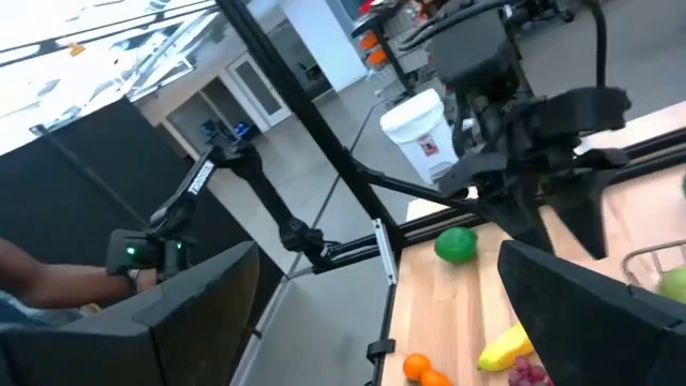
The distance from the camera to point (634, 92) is 6.9 feet.
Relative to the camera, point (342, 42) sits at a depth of 18.7 feet.
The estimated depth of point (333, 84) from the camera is 20.0 feet.
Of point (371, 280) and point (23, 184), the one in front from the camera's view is point (23, 184).
